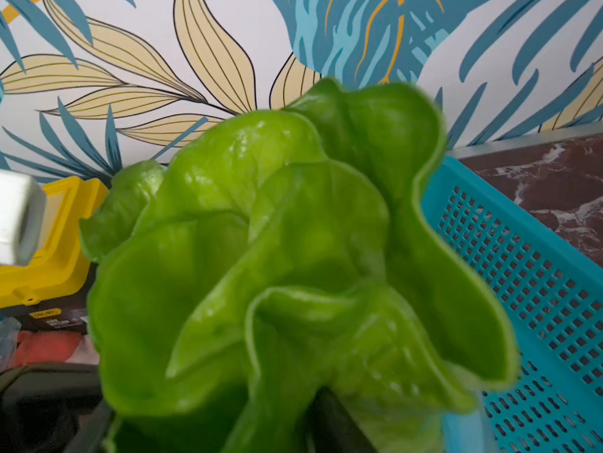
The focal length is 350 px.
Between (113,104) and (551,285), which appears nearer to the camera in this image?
(551,285)

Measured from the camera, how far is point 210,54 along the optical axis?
1.517 ft

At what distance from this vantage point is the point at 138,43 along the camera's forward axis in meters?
0.434

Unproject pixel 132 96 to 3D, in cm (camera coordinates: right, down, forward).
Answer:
(-25.8, -18.8, 48.8)

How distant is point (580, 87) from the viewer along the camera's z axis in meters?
0.576

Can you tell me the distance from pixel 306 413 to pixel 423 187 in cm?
6.1

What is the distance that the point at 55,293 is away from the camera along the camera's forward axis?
38.5 centimetres

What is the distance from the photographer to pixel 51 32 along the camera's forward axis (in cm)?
40.1

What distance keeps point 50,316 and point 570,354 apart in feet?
1.998

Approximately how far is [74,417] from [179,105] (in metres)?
0.482

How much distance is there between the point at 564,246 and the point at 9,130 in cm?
75.2

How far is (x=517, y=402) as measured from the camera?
0.413 m

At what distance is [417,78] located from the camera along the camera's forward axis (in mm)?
535

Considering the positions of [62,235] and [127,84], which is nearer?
[62,235]

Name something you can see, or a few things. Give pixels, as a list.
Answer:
- chinese cabbage [293, 304]

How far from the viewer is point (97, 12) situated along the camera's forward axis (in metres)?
0.397

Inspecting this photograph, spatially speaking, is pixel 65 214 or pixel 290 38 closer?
pixel 65 214

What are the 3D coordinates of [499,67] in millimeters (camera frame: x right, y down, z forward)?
(255, -200, 539)
